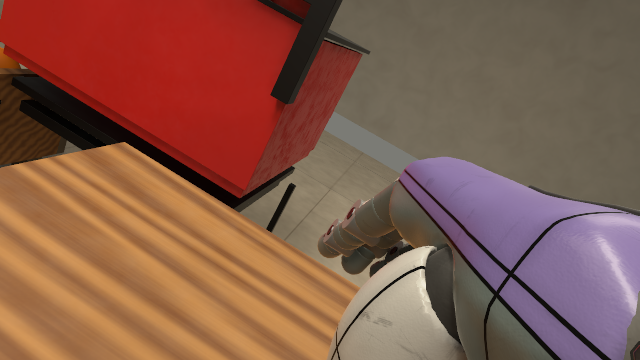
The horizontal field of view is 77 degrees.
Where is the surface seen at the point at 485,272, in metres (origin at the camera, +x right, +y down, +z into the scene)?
(0.029, 0.016, 0.071)

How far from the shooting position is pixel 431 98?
620.2cm

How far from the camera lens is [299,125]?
132.0 cm

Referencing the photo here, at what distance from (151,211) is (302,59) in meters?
0.49

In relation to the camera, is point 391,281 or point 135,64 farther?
point 135,64

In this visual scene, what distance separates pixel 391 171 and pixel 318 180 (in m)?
1.74

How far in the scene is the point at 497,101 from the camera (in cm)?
597.4

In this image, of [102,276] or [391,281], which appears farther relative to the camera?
[102,276]

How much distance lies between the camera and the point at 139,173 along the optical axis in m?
0.79

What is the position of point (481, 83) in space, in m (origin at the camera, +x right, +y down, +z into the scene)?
(2.397, -1.432, 5.972)

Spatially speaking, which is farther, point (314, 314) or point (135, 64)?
point (135, 64)

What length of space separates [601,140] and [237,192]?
627.6cm

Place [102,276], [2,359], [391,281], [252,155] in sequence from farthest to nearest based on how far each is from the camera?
[252,155], [102,276], [2,359], [391,281]

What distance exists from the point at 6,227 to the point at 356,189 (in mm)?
3300

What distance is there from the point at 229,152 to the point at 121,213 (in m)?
0.49

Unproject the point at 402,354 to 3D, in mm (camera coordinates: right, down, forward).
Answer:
(17, 37, 84)

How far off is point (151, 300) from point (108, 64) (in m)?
0.89

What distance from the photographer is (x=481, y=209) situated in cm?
8.5

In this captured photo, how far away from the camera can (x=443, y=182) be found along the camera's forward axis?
10.7 centimetres

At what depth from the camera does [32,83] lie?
53.06 inches

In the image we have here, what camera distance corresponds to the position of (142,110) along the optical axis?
1169 millimetres

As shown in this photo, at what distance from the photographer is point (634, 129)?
5610mm

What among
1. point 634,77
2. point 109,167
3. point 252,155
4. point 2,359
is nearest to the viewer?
point 2,359
